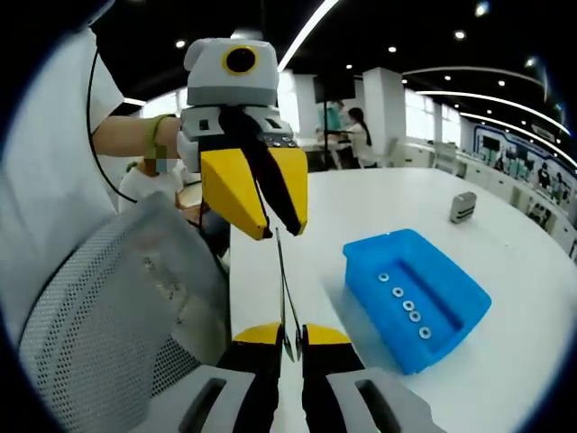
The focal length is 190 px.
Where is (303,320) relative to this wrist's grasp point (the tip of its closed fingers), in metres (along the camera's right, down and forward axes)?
(0.010, 0.036, 0.069)

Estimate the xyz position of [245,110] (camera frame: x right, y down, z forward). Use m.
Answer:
(-0.036, -0.097, 0.127)

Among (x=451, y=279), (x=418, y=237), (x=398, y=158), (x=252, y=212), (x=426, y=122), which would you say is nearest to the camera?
(x=252, y=212)

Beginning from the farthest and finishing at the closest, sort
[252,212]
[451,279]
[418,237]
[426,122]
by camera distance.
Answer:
1. [426,122]
2. [418,237]
3. [451,279]
4. [252,212]

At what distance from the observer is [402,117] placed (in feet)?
10.00

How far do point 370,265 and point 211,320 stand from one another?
0.21 m

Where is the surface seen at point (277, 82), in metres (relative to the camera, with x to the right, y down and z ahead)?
(-0.012, -0.127, 0.125)

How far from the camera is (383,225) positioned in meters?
0.35

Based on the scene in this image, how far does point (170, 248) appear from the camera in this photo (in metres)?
0.19

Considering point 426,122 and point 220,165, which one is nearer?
point 220,165

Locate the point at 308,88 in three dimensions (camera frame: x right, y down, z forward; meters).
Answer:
(0.426, -3.393, 3.568)

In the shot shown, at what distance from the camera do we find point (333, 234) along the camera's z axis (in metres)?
0.34

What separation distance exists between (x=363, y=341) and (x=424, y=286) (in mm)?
117

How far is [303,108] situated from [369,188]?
426.0cm

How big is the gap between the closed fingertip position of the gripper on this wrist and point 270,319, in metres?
0.09

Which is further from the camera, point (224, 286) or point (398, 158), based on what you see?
point (398, 158)

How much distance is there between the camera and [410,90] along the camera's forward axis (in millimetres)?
3311

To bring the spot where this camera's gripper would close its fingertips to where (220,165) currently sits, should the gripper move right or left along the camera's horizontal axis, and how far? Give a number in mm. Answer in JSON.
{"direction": "left", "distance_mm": 37}

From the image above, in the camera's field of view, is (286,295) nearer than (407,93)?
Yes

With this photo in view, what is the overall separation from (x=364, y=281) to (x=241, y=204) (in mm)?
159

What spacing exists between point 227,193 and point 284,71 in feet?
16.04

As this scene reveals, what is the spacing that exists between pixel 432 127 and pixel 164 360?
652.7 cm

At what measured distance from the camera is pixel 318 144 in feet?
6.57

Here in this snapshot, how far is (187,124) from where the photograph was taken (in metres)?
0.10

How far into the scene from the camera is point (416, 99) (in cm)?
342.4

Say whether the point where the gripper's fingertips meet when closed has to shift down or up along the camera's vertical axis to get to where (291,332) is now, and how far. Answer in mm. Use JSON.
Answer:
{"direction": "down", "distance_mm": 44}

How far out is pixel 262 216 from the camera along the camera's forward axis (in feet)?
0.25
